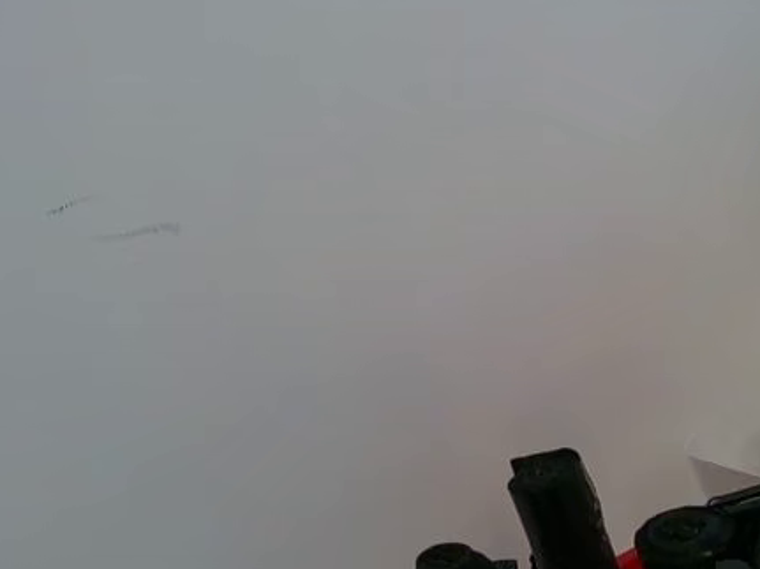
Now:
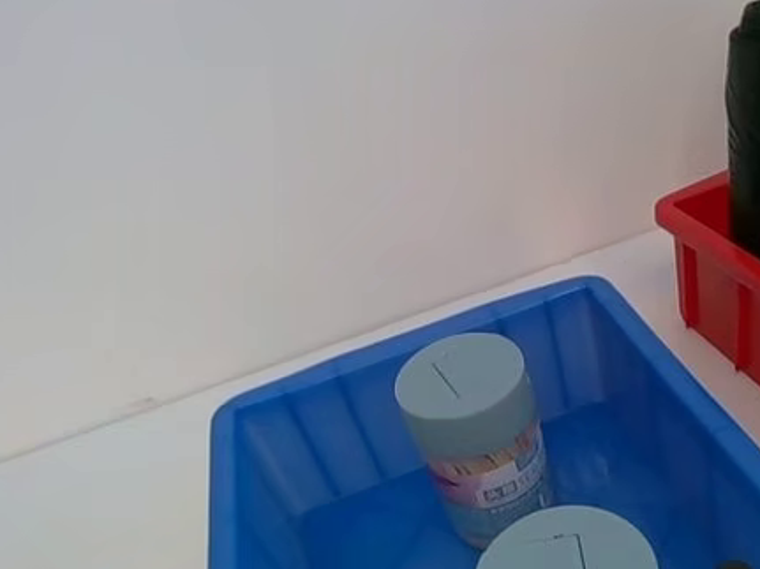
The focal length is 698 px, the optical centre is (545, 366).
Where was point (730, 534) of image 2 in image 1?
out of view
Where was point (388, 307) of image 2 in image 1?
out of view
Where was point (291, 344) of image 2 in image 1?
out of view
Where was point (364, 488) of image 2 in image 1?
out of view
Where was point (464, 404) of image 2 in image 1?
out of view
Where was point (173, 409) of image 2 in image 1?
out of view
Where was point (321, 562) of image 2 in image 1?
out of view
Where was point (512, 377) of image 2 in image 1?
out of view
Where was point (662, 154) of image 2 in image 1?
out of view
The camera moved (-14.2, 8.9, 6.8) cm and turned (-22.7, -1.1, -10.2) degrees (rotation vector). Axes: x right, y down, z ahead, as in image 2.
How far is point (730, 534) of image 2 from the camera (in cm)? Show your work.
Match in image 1: out of view, so can't triangulate
Depth by eye ~ 24.0 cm
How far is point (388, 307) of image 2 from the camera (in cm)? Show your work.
Match in image 1: out of view, so can't triangulate
Depth by eye ~ 42.8 cm
